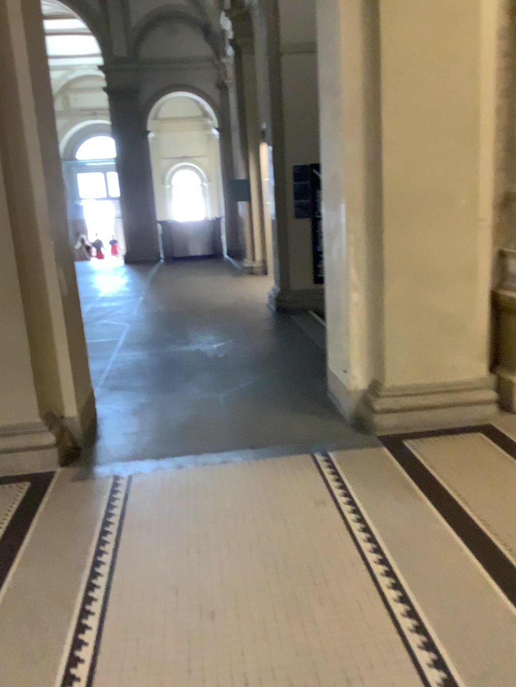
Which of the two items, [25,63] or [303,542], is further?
[25,63]

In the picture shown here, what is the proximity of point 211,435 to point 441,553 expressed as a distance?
181 centimetres

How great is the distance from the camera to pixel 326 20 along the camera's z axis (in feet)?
12.1

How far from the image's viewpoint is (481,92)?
349 cm

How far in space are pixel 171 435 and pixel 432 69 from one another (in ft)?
8.89

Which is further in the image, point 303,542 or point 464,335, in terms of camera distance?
point 464,335

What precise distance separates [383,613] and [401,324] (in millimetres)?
1862

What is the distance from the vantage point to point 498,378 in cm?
395

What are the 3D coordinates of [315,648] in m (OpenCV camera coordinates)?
(0.19, 1.02, 2.05)

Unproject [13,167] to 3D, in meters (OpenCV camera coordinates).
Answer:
(-1.31, -0.95, 3.23)

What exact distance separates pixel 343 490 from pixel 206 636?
1154 millimetres

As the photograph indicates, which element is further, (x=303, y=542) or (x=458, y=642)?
(x=303, y=542)

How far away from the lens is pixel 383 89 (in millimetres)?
3368

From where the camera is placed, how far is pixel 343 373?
13.3 ft

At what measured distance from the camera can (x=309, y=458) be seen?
3.49 meters

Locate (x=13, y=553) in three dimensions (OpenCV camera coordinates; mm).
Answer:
(-1093, 942, 2740)

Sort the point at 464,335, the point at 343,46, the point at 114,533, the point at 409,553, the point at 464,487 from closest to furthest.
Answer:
1. the point at 409,553
2. the point at 114,533
3. the point at 464,487
4. the point at 343,46
5. the point at 464,335

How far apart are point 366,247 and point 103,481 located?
2075 millimetres

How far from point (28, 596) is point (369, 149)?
9.60 feet

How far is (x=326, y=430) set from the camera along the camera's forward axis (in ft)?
13.0

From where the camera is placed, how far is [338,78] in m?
3.50

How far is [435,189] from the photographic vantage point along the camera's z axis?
3482mm

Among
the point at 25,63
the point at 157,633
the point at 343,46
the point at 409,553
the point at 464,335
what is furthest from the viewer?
the point at 464,335
